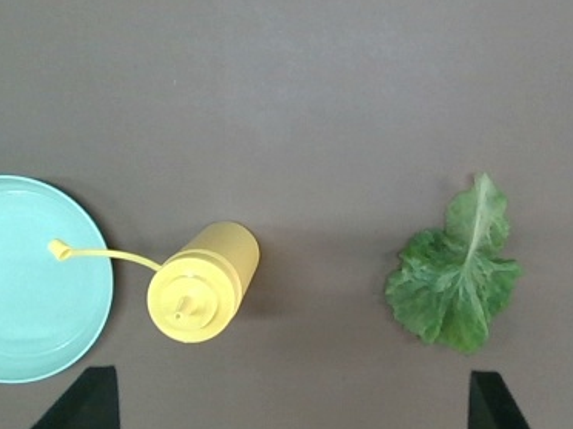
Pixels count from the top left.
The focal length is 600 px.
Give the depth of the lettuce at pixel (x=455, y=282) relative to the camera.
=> 55.4 cm
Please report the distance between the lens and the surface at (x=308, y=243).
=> 57.9 cm
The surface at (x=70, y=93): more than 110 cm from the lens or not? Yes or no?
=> No
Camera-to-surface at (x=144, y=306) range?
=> 60.3 cm
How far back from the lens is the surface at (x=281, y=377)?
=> 60.1 cm
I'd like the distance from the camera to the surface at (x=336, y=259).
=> 57.9 cm
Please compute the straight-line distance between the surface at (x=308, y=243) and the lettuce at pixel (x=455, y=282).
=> 14.3 cm
